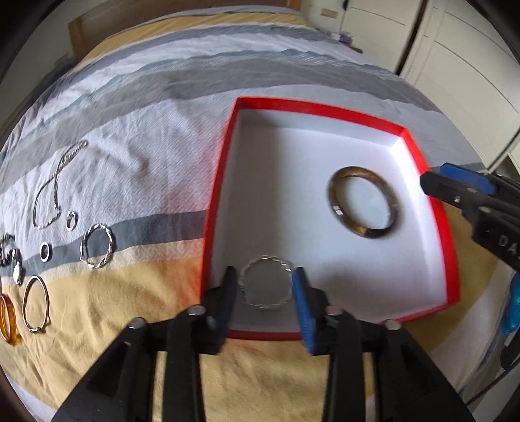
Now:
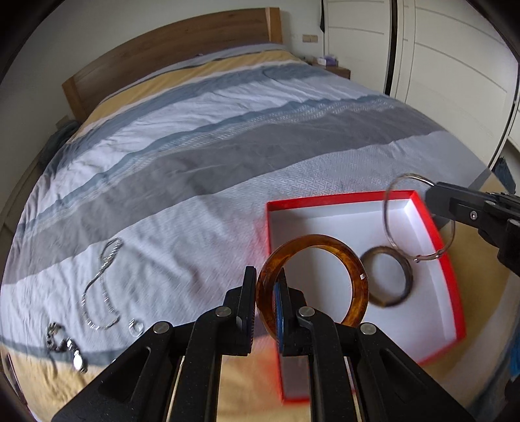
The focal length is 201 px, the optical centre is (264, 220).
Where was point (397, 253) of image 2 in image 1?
[381, 181]
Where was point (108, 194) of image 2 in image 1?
[88, 108]
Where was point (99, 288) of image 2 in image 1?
[51, 187]
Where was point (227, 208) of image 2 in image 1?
[198, 109]
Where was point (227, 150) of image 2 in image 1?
[214, 71]
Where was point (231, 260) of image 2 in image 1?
[186, 152]
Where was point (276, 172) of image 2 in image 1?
[258, 89]
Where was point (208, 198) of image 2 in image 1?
[181, 101]
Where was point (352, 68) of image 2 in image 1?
[364, 49]
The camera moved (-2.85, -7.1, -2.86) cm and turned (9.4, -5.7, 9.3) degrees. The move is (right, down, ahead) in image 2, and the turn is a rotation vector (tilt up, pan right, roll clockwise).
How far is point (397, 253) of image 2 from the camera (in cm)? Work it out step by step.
In image 1: (381, 181)
Lens distortion: too large to triangulate
Depth ~ 20.7 cm
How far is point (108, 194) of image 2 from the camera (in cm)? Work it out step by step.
In image 1: (88, 108)
Lens distortion: too large to triangulate
Depth ~ 33.0 cm
